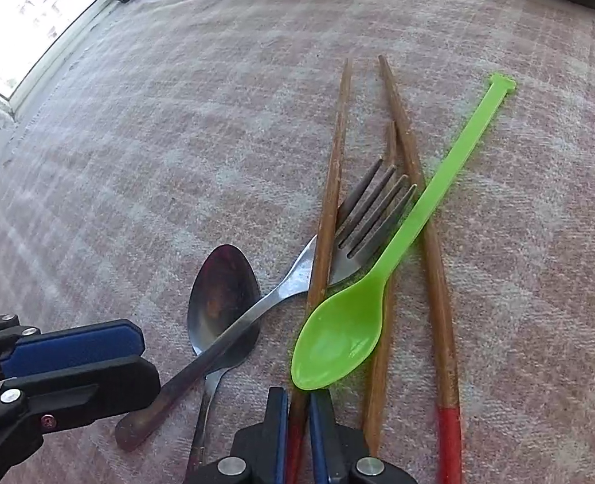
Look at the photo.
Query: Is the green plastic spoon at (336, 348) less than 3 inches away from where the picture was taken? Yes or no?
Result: no
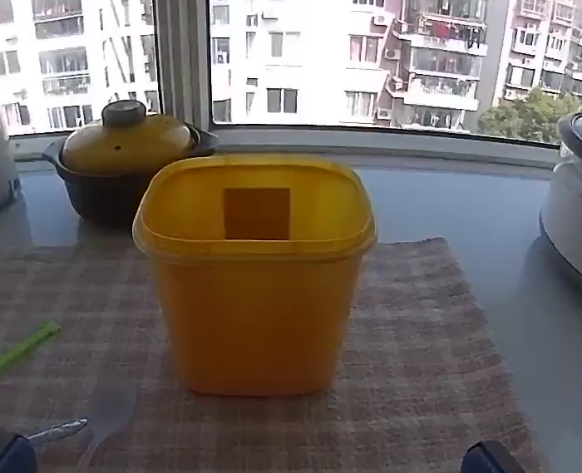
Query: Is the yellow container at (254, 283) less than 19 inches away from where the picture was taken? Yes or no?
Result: yes
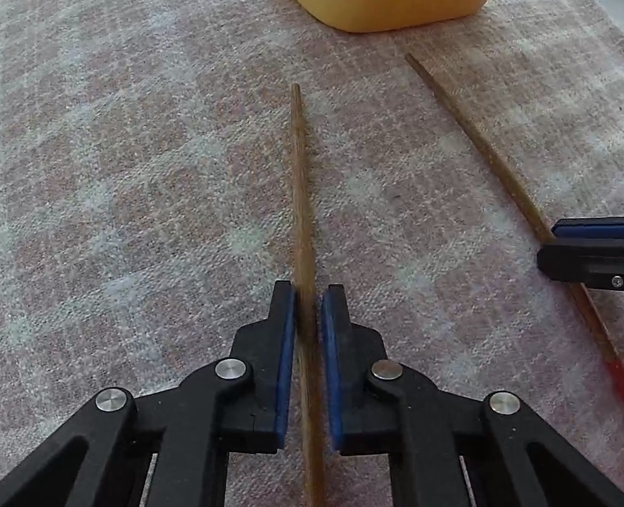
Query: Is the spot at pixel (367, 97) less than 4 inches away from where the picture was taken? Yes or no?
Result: no
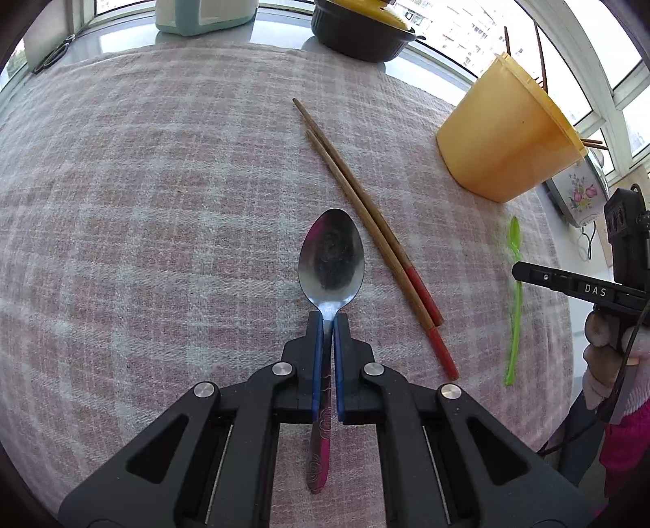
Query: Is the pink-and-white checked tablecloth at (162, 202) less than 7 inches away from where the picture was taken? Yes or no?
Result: yes
